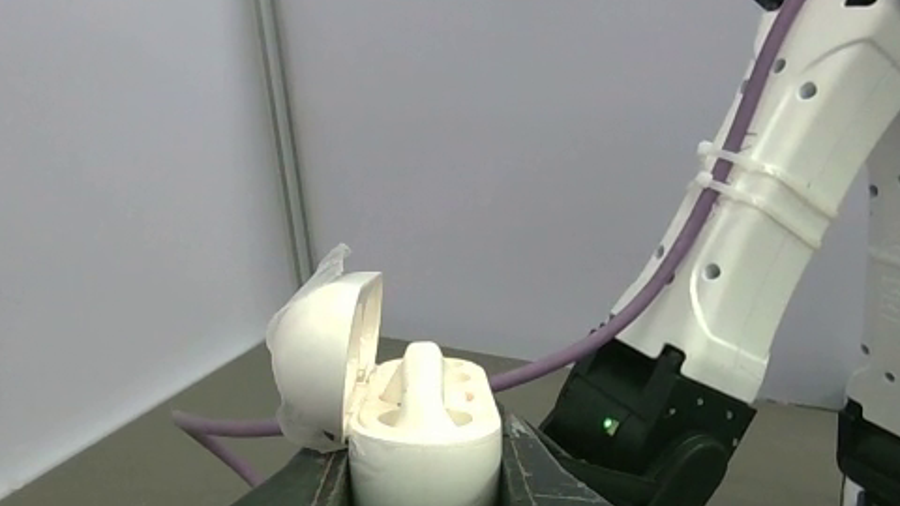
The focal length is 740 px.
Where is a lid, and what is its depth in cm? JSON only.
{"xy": [323, 340], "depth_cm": 10.8}
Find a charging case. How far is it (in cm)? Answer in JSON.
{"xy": [415, 416], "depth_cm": 10.9}
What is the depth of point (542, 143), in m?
0.85
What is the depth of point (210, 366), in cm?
96.6
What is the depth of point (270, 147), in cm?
102.1
